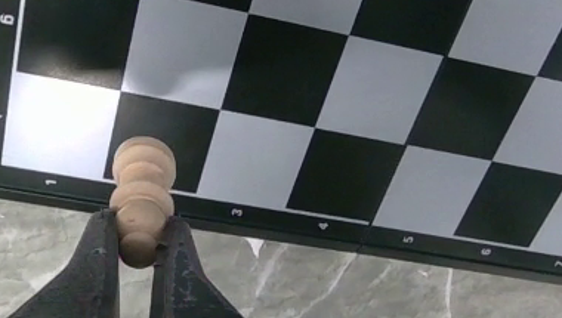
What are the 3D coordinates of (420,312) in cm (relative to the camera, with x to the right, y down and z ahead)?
(5.8, 6.5, 28.4)

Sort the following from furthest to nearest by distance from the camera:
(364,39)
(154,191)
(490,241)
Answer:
1. (490,241)
2. (364,39)
3. (154,191)

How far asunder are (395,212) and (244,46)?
8.4 centimetres

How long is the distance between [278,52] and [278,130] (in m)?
0.026

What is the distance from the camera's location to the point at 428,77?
20.9 centimetres

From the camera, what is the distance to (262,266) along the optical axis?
25.5 cm

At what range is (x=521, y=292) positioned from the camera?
11.37 inches

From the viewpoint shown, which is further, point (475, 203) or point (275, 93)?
point (475, 203)

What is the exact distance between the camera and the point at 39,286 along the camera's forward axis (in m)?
0.238

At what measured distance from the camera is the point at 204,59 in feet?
0.625

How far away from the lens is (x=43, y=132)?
191 mm

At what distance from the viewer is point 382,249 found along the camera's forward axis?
0.241 metres

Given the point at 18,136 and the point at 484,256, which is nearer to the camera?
the point at 18,136

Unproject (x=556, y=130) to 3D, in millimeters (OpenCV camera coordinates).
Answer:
(90, -9, 230)

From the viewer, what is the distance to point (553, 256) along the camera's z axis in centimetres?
25.9

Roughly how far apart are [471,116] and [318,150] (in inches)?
1.99

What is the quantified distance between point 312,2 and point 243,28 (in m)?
0.021

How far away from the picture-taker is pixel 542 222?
0.249m

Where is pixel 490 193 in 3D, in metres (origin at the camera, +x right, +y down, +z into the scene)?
(0.072, 0.012, 0.238)

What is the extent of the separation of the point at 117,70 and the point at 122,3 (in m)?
0.020

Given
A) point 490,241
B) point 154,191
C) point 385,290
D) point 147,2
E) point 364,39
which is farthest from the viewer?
point 385,290

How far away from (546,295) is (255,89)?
0.562ft

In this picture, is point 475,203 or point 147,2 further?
point 475,203
